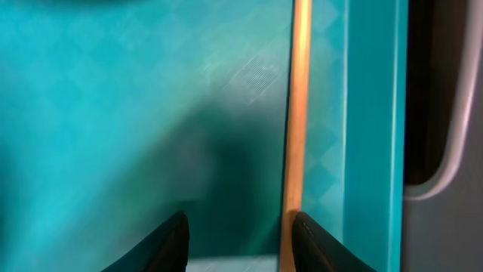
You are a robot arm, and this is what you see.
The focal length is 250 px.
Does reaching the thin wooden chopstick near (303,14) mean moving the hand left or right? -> Hmm, right.
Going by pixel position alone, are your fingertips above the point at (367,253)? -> Yes.
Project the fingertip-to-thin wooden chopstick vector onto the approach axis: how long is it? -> 4.2cm ahead.
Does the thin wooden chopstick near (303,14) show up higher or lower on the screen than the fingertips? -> In the shot, the thin wooden chopstick near (303,14) appears higher than the fingertips.
